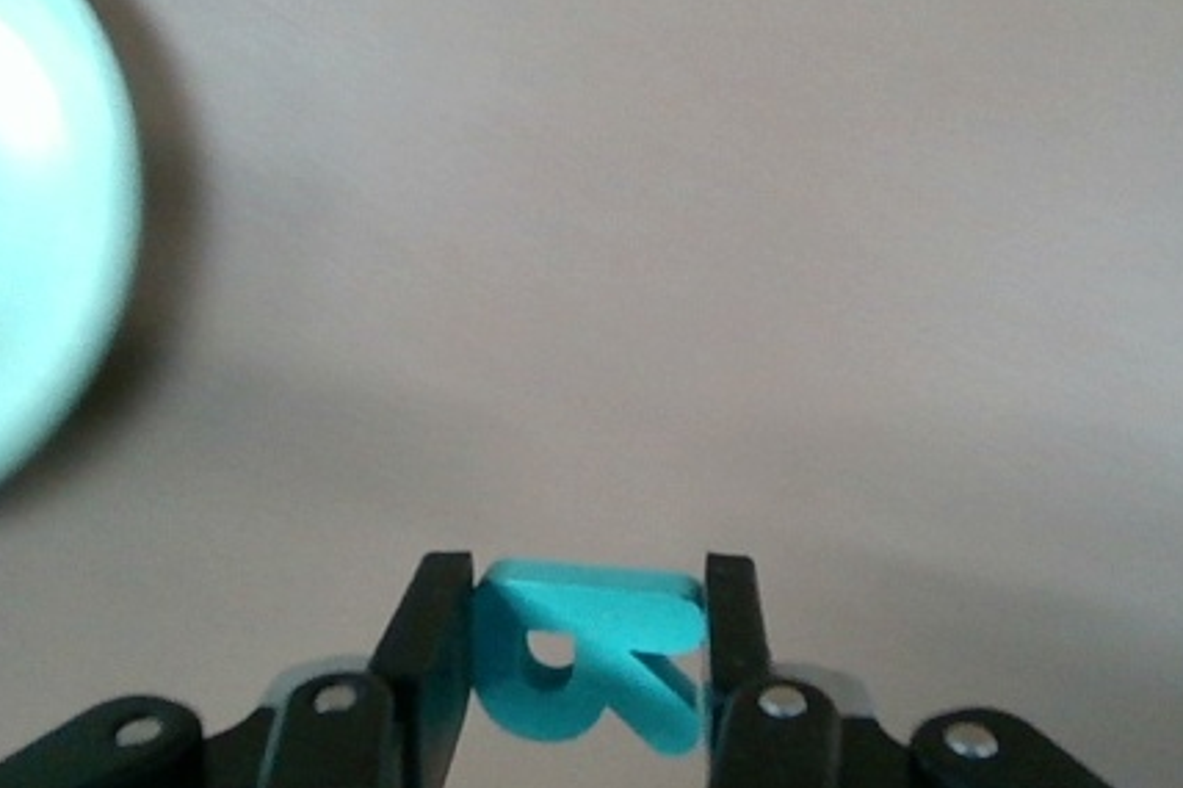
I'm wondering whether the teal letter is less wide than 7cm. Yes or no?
Yes.

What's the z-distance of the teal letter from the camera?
14.3cm.

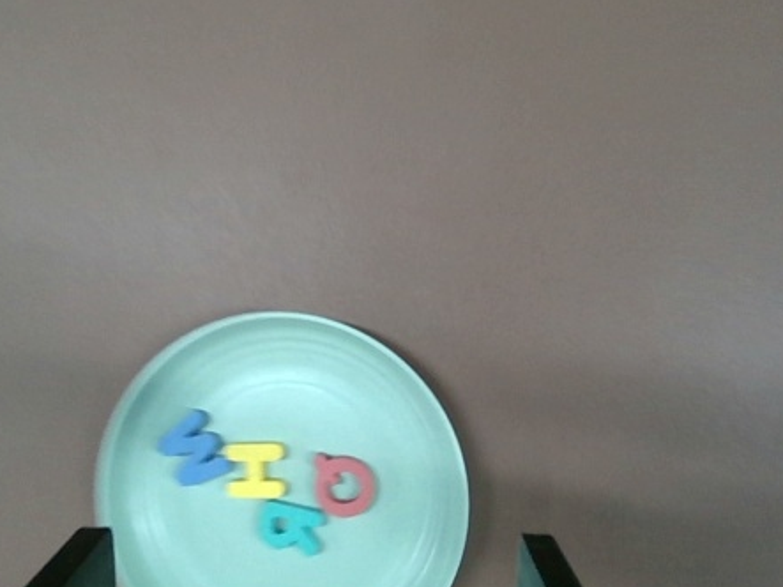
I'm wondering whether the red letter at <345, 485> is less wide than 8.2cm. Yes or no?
Yes.

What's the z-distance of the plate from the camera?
37.3cm.

